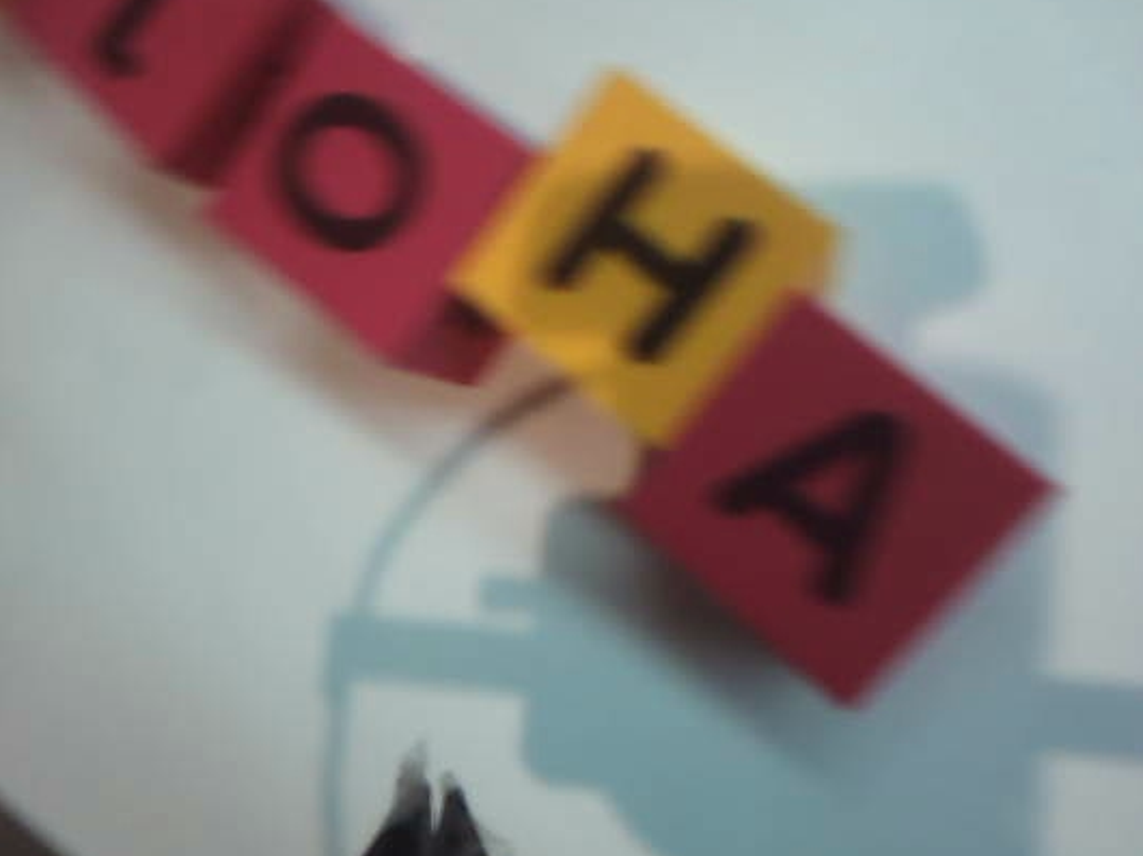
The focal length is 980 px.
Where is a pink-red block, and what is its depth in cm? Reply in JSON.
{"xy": [175, 18], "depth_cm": 19.7}
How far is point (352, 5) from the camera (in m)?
0.24
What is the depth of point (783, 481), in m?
0.16
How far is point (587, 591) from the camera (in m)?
0.22
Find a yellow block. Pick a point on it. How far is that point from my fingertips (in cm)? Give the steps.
Where the fingertips would meet: pixel (433, 812), depth ~ 9.6 cm
Yellow block: pixel (639, 255), depth ~ 17.1 cm
Forward = object depth - fingertip depth = 17.1 - 9.6 = 7.5 cm
Right of the fingertips ~ 2.9 cm
Down from the fingertips ~ -6.8 cm
Straight-line distance = sqrt(forward**2 + right**2 + down**2) = sqrt(7.5**2 + 2.9**2 + (-6.8)**2) = 10.5 cm
